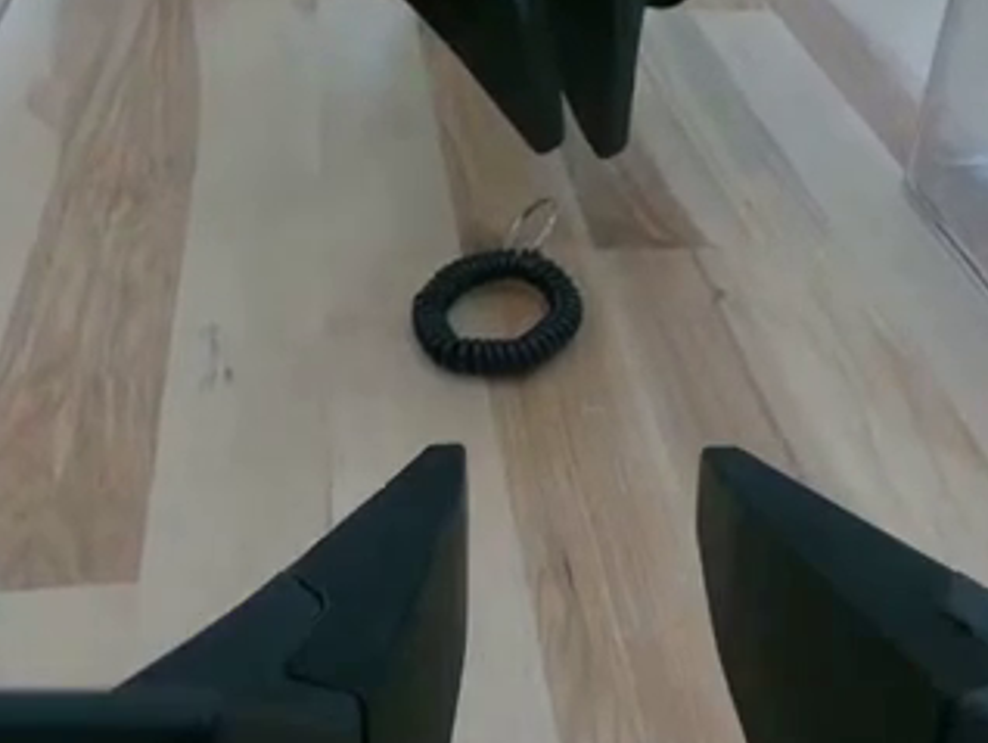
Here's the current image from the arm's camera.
How wide is the black coil near column 461, row 352 where the fingers would close on it? Reply in plain English. It's about 5 cm across.
How far into the scene is the black coil near column 461, row 352, counting from the camera? Reply in plain English. Roughly 28 cm.
